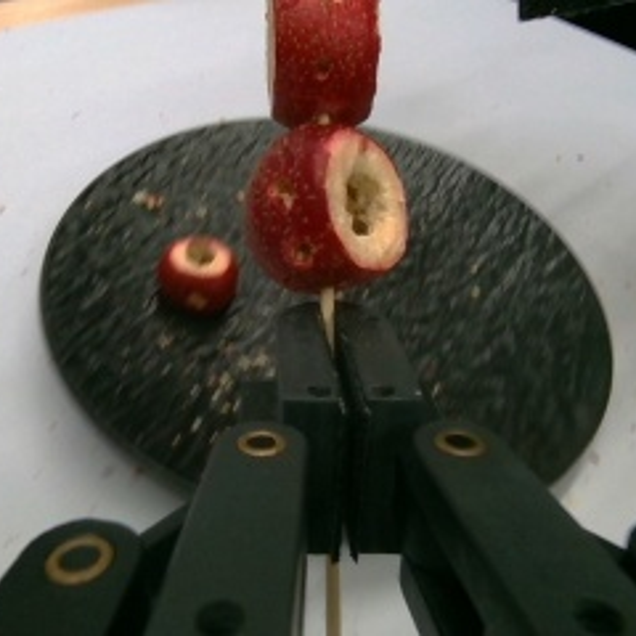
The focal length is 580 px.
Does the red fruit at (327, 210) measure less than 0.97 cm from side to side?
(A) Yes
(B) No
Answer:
(B) No
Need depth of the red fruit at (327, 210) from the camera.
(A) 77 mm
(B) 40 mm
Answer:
(A) 77 mm
